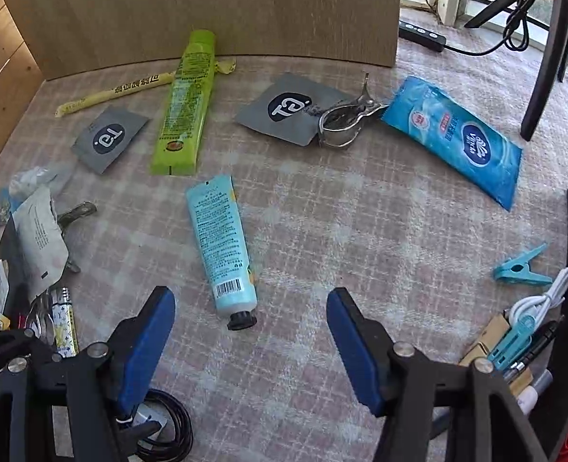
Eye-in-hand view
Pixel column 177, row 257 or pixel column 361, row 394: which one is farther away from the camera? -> The more distant is pixel column 177, row 257.
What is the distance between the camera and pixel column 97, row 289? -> Close to 20 cm.
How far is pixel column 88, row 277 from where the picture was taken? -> Its depth is about 21 cm.
